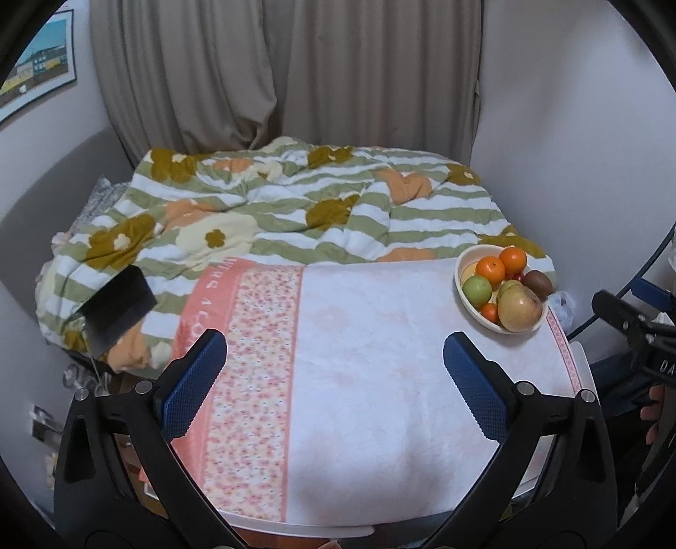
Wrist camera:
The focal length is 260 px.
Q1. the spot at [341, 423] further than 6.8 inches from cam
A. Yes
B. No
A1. A.

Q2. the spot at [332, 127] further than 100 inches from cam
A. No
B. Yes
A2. A.

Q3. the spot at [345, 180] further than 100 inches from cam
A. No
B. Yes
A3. A.

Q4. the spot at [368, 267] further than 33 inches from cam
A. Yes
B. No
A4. B.

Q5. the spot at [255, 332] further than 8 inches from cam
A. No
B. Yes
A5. B.

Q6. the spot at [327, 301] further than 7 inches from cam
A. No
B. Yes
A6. B.

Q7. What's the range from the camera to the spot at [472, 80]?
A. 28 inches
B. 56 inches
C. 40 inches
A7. C.

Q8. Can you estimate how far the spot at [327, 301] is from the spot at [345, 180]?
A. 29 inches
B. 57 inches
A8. A.

